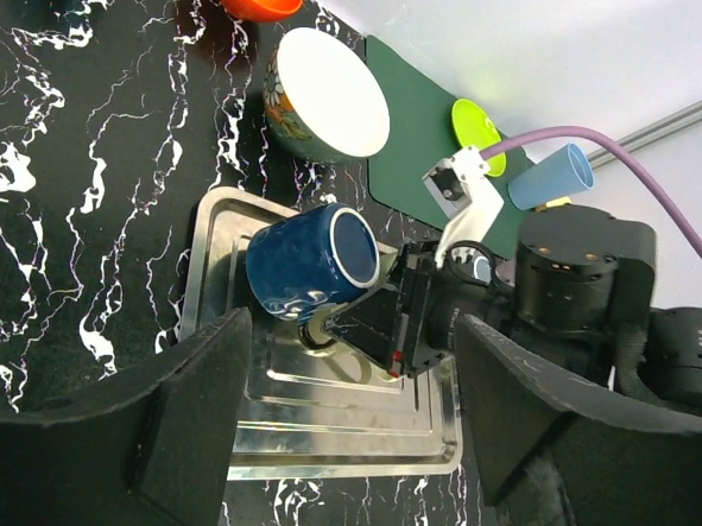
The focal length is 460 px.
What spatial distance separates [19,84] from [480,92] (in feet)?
2.283

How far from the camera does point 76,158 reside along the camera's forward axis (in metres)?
0.374

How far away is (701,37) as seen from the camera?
70.7cm

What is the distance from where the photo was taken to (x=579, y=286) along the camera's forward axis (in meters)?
0.228

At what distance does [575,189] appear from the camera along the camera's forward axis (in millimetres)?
772

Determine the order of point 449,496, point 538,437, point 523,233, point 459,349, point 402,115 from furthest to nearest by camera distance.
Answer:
point 402,115
point 449,496
point 523,233
point 459,349
point 538,437

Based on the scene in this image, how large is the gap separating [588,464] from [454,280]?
0.256 metres

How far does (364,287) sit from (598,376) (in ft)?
0.581

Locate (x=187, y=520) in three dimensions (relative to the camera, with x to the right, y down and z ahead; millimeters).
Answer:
(-33, 52, 94)

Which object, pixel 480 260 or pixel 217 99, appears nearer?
pixel 480 260

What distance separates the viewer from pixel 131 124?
0.414 m

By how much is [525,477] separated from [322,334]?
0.342 meters

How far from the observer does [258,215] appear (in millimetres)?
469

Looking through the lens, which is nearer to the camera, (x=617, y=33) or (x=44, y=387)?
(x=44, y=387)

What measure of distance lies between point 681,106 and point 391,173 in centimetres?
62.1

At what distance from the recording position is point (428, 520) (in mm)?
486

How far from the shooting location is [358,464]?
0.443m

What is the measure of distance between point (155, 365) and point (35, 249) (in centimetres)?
30.4

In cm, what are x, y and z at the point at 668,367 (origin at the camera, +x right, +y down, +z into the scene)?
(17.0, 5.6, 24.2)

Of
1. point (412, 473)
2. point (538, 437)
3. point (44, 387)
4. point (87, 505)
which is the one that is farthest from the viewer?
point (412, 473)

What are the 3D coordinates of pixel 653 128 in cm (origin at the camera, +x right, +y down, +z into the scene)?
(59.3, -26.3, 88.4)

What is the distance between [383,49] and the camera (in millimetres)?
725

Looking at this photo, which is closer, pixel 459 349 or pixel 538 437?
pixel 538 437
